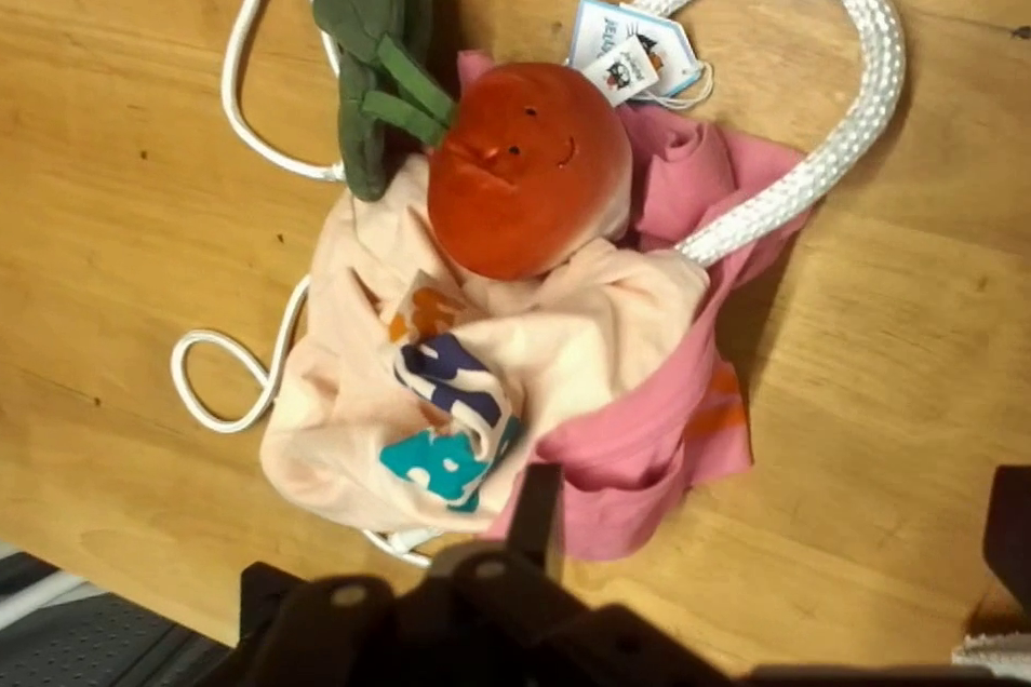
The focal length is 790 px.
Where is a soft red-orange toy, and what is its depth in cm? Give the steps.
Location: (532, 155)
Endpoints: (530, 63), (530, 277)
Span in the image = 277 - 63 = 214 px
True span: about 7.5 cm
Distance from the camera = focal length * true span / span in the image = 790 * 7.5 / 214 = 27.7 cm
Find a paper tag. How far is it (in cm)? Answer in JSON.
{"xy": [608, 23], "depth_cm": 31.3}
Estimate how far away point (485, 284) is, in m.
0.33
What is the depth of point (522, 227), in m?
0.28
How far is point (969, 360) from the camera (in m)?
0.33
